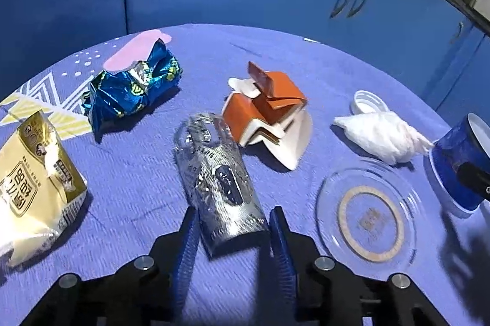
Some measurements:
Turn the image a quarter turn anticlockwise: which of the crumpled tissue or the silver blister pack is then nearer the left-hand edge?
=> the crumpled tissue
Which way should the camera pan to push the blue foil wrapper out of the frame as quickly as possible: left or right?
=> right
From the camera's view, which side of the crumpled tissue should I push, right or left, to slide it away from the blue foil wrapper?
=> left
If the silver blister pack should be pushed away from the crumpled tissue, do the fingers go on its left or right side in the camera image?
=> right
